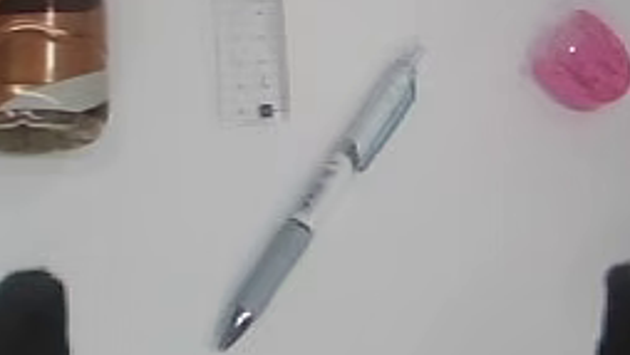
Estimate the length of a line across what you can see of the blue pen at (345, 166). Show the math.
Physical size ≈ 14.5 cm
Endpoints: (223, 348), (420, 56)
Size in pixels = √((420 - 223)² + (348 - 56)²) = 352 px
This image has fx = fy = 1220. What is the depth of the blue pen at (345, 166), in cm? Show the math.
Distance = focal length × physical size / size in pixels = 1220 × 14.5 / 352 = 50.3 cm
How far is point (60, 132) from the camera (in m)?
0.414
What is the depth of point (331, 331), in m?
0.466
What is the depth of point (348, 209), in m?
0.483
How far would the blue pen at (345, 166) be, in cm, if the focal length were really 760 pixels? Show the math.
Distance = focal length × physical size / size in pixels = 760 × 14.5 / 352 = 31.3 cm
